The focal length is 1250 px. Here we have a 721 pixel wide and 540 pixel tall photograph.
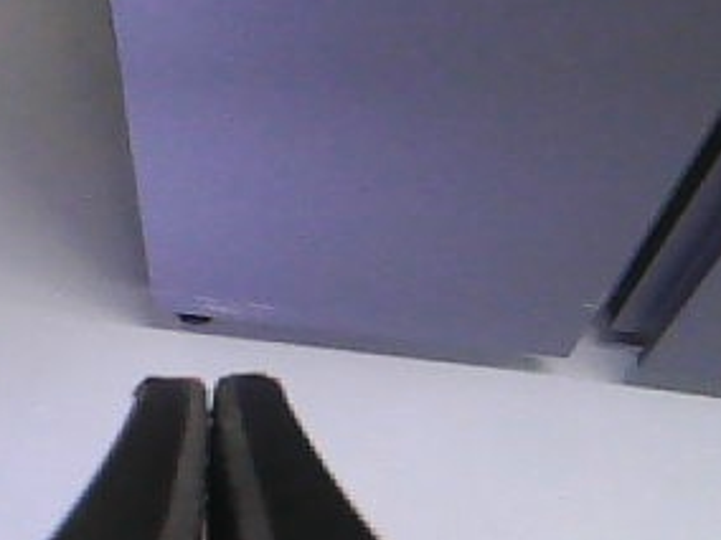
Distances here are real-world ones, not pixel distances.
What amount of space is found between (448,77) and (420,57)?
26 millimetres

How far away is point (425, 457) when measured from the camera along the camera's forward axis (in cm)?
113.1

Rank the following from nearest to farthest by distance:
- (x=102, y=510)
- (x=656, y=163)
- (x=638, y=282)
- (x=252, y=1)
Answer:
(x=102, y=510), (x=252, y=1), (x=656, y=163), (x=638, y=282)

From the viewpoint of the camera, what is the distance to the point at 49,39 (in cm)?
129.2

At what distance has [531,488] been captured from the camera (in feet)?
3.70

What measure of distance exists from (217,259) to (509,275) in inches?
9.19

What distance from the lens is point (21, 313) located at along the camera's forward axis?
1.16 m

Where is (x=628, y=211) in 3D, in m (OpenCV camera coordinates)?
(0.187, -0.043, 0.912)

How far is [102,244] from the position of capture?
3.908ft

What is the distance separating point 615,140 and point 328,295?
321mm

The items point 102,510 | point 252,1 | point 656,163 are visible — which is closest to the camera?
point 102,510

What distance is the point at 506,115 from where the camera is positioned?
809 millimetres

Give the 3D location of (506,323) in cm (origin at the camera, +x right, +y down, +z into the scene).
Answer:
(12.2, 4.4, 109.1)

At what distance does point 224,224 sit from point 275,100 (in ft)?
0.61

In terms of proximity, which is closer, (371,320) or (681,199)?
(681,199)

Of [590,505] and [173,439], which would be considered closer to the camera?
[173,439]

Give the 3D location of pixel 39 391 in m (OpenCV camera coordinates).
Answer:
(-0.289, 0.111, 1.123)

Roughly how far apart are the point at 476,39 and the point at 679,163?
18.8 centimetres

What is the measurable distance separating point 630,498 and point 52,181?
608mm

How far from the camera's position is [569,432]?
115.1 centimetres

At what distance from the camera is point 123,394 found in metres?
1.13

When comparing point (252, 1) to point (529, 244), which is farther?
point (529, 244)

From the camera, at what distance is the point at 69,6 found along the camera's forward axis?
1.31m
